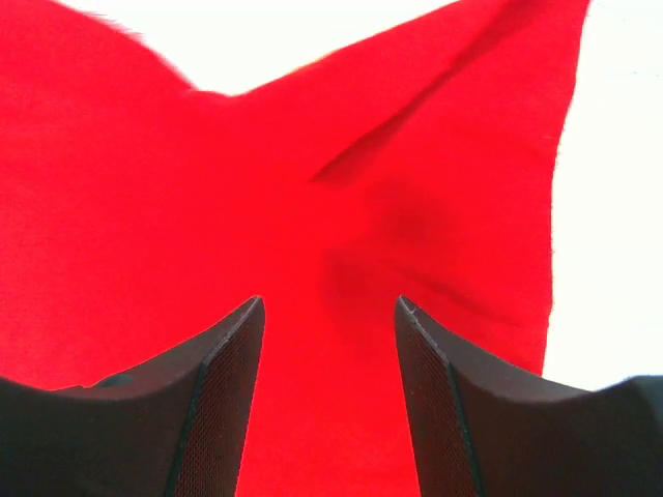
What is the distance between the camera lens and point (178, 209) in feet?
0.713

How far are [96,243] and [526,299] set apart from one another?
0.232 metres

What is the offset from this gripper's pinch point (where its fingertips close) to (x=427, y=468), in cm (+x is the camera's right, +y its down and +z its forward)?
(2.4, 3.3, -5.2)

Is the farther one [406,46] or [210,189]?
[210,189]

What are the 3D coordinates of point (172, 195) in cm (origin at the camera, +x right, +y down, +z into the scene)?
(-8.5, -3.1, 21.7)

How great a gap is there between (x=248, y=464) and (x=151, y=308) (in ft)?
0.336

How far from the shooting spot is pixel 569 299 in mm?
194

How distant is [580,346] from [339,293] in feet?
0.397

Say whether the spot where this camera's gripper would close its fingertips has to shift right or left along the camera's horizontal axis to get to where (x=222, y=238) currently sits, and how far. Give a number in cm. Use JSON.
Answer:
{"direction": "left", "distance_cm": 5.7}

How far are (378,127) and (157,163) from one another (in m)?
0.118

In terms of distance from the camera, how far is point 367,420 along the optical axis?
8.51 inches

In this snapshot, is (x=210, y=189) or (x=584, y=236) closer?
(x=584, y=236)

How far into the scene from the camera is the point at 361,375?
0.214m

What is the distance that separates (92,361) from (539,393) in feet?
0.816

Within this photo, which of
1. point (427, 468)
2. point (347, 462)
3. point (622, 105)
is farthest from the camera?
point (347, 462)

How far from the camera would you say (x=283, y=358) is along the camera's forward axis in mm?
219

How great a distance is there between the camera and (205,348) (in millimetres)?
95

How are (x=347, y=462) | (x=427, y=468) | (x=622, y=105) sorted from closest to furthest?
(x=427, y=468), (x=622, y=105), (x=347, y=462)

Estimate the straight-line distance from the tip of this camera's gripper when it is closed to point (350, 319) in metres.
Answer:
0.065

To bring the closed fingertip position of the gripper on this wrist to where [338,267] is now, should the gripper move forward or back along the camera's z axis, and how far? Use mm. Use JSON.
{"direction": "forward", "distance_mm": 60}

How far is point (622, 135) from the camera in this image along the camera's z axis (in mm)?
180

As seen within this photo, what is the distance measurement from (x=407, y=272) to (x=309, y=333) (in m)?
0.061

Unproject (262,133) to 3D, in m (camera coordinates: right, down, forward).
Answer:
(-0.034, -0.059, 0.201)

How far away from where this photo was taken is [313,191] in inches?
8.08

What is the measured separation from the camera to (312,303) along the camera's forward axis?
21.3 centimetres

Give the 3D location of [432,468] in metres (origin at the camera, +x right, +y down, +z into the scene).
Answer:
(0.023, 0.049, 0.092)

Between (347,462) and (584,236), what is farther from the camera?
(347,462)
